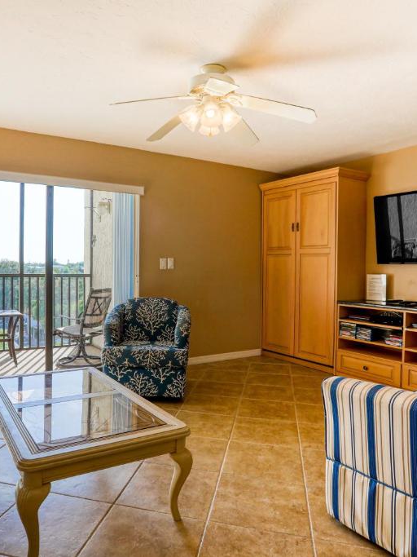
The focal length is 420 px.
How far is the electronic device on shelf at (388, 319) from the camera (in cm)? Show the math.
Endpoints: (371, 316), (402, 319)
True size ≈ 29.7 cm
Size in the image = √((402 − 371)² + (319 − 316)²) = 31 px
Distance from the camera = focal length × true size ÷ size in the image = 420 × 29.7 ÷ 31 = 402.4 cm
